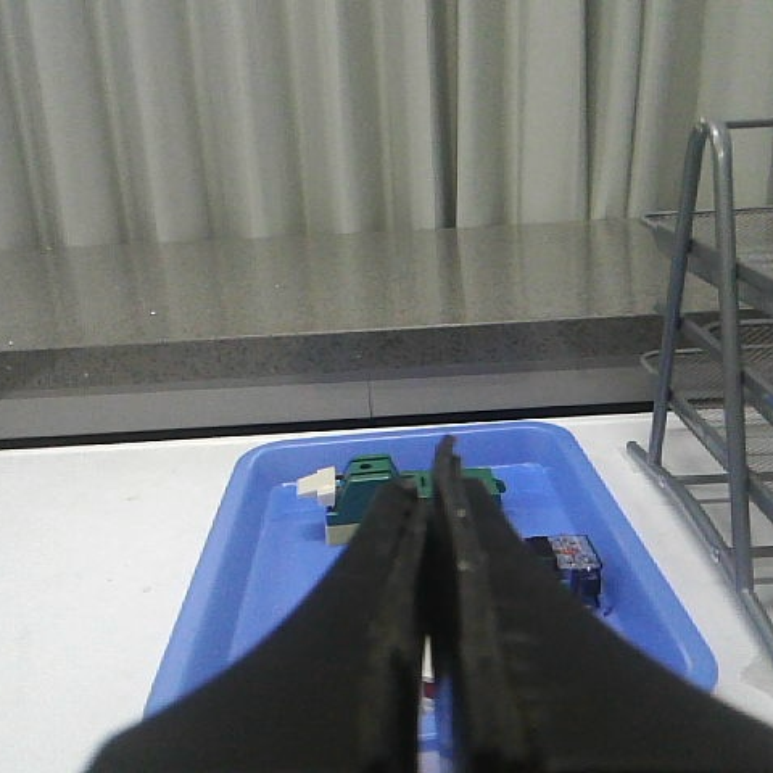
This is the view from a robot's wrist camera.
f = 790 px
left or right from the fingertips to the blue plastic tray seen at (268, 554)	Left.
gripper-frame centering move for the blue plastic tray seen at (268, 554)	10.1 centimeters left, then 23.7 centimeters down.
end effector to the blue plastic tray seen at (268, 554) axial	35.1 centimeters.
